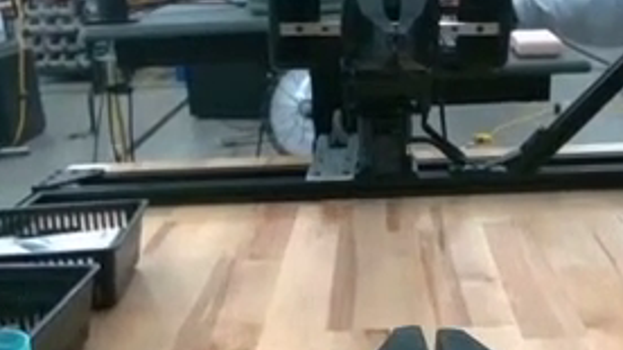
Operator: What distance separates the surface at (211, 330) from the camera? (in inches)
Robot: 19 in
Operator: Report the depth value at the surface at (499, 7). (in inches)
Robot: 23 in
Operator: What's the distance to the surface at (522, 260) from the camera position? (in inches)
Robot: 21 in
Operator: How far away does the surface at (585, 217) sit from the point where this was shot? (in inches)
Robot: 24 in
